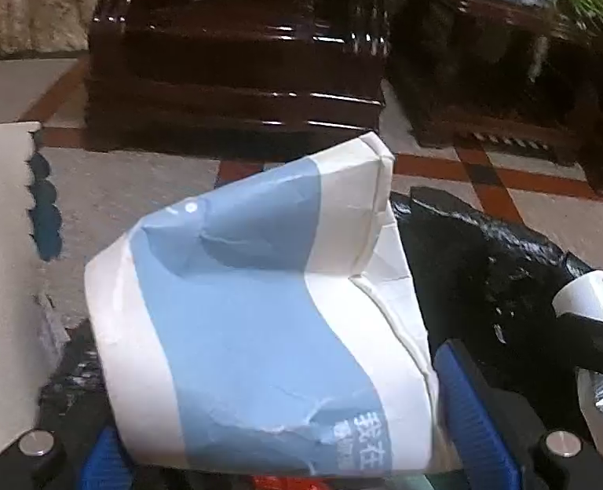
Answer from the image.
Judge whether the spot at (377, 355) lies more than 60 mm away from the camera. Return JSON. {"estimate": true}
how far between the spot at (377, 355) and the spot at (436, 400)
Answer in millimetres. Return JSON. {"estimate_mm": 18}
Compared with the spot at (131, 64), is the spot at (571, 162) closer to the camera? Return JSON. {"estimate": false}
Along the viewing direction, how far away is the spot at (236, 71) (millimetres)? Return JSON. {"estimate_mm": 1137}
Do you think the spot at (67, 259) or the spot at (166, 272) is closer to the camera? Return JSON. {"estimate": "spot at (166, 272)"}
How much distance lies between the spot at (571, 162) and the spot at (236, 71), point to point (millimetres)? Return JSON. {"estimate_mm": 1214}
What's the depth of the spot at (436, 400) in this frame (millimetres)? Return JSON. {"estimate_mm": 103}
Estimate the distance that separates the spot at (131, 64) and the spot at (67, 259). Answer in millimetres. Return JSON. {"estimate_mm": 520}
